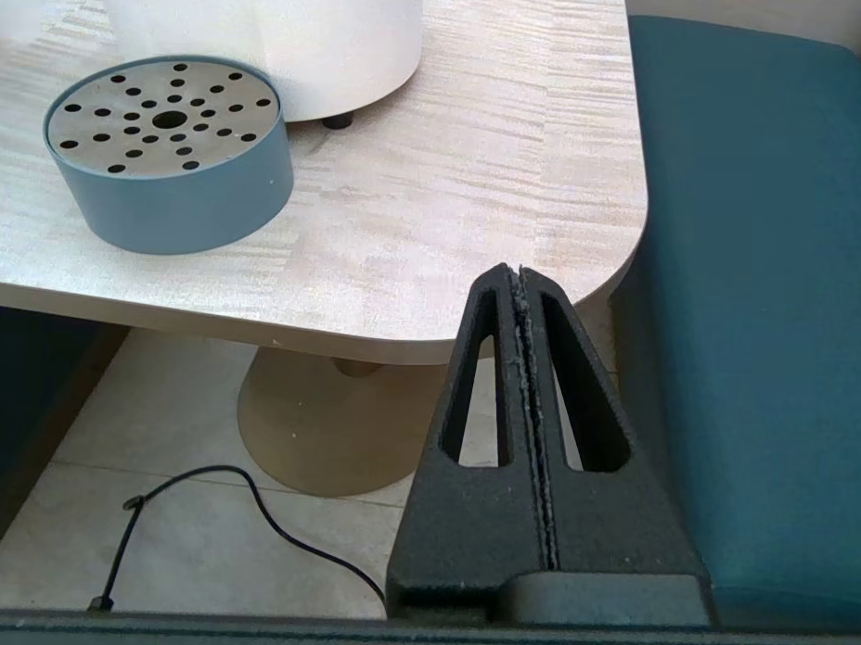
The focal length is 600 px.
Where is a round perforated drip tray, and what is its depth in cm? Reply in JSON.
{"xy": [170, 115], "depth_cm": 31.8}
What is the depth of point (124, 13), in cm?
35.1
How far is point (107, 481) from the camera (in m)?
1.001
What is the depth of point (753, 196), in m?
0.816
